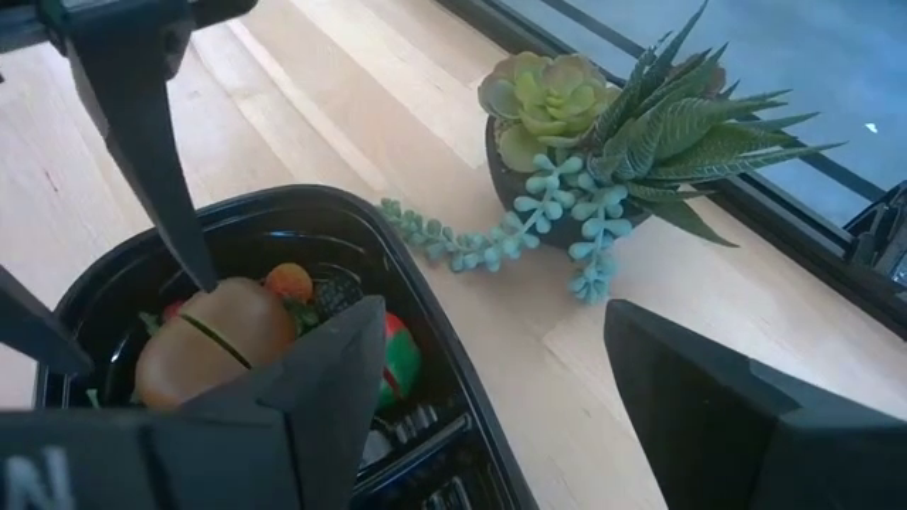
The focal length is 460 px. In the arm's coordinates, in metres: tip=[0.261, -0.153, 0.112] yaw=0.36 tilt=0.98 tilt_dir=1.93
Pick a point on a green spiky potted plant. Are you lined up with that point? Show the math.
Green spiky potted plant: at (603, 148)
Spot straight below the gripper: (482, 420)
Error right in the picture ≈ 0.056 m
Error up in the picture ≈ 0.108 m
Picture right, in the arm's axes = (cos(yaw), sin(yaw)) = (cos(0.36), sin(0.36)) = (0.936, 0.352)
Picture up, in the arm's axes = (-sin(yaw), cos(yaw)) = (-0.352, 0.936)
Move = error right × picture right + error up × picture up = 0.056 × (0.936, 0.352) + 0.108 × (-0.352, 0.936) = (0.014, 0.121) m
Target = tip + move = (0.261, -0.153) + (0.014, 0.121) = (0.275, -0.032) m
Length of the move = √(0.014² + 0.121²) = 0.122 m
Lined up (within 0.02 m)? 0.122 ≥ 0.02, so no
